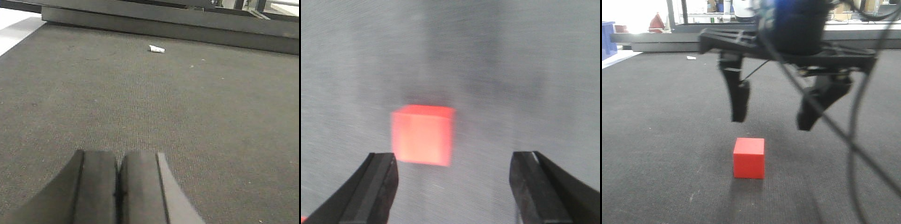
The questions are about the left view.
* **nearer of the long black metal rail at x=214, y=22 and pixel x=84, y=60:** pixel x=84, y=60
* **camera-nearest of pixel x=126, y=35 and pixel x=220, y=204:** pixel x=220, y=204
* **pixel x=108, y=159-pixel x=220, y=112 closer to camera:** pixel x=108, y=159
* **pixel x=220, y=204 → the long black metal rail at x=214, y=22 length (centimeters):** 67.9
